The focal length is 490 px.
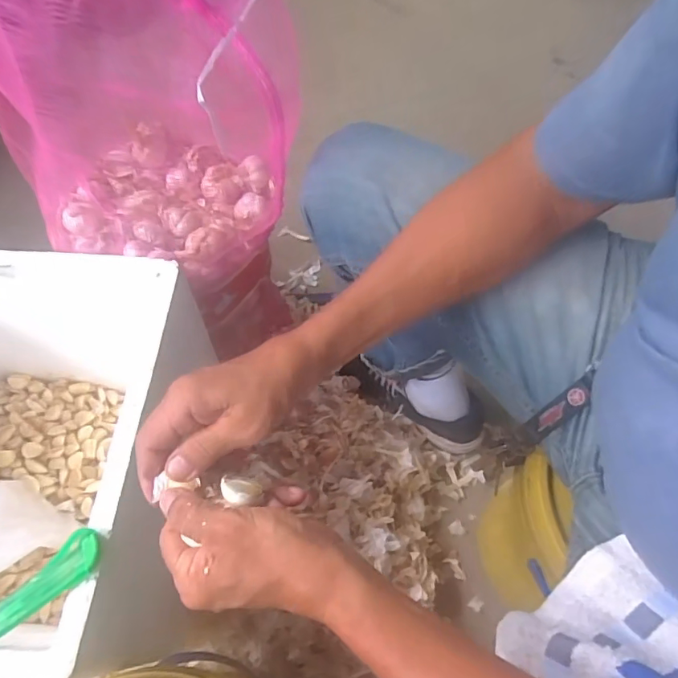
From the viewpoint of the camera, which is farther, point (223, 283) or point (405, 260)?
point (223, 283)

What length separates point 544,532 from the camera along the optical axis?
0.493 meters

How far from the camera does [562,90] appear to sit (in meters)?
1.361

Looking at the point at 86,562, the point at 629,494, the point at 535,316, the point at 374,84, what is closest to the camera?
the point at 629,494

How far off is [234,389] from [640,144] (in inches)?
11.00

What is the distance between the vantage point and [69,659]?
33.1 centimetres

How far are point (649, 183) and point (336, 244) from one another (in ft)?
0.864

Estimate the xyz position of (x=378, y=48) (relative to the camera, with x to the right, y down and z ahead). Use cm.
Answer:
(9.7, -74.8, 132.1)

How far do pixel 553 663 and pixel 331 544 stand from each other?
6.30 inches

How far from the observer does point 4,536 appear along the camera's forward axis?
20.58 inches

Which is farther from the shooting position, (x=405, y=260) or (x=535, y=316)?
(x=535, y=316)

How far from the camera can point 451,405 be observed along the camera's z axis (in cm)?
72.3

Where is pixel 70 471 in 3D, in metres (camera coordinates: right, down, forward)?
(-0.399, 0.198, 0.691)

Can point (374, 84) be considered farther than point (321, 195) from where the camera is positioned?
Yes

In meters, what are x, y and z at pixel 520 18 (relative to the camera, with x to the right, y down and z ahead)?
(0.478, -0.846, 1.378)

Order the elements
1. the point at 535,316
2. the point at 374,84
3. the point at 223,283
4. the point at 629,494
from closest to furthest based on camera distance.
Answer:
the point at 629,494 → the point at 535,316 → the point at 223,283 → the point at 374,84

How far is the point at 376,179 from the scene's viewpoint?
452 mm

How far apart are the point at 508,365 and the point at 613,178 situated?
185mm

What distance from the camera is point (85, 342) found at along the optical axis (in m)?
0.632

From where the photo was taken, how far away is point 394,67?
4.183ft

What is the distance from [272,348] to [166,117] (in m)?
0.465

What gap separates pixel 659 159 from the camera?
291 mm

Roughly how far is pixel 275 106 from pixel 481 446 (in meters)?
0.597
